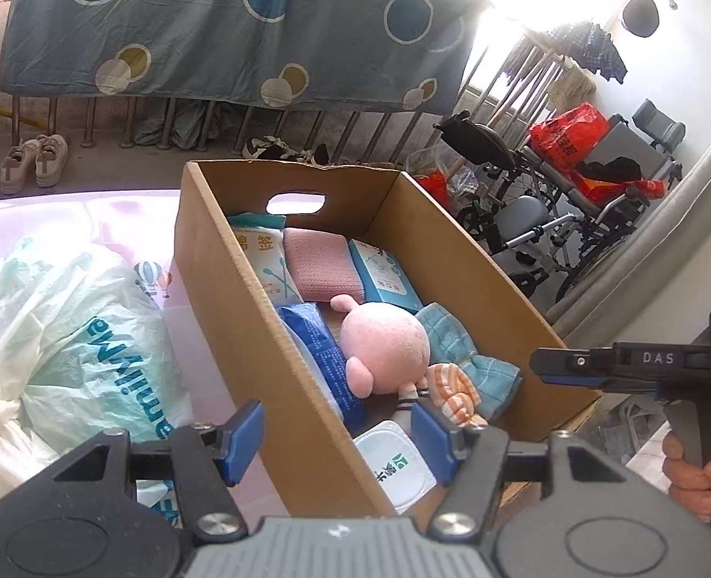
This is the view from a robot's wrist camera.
Along the camera's viewing axis, the table at (14, 228) is 13 inches out.
The pink cloth at (317, 268) lies at roughly 18 inches from the camera.
Out of the tied white plastic bag at (51, 357) and the spot at pixel (229, 173), closest to the camera is the tied white plastic bag at (51, 357).
A string stretched from the teal towel at (462, 351) to the tied white plastic bag at (51, 357) would measure 16 inches.
The estimated distance from the pink cloth at (317, 268) to the pink plush doll at (385, 348) is 5 inches.
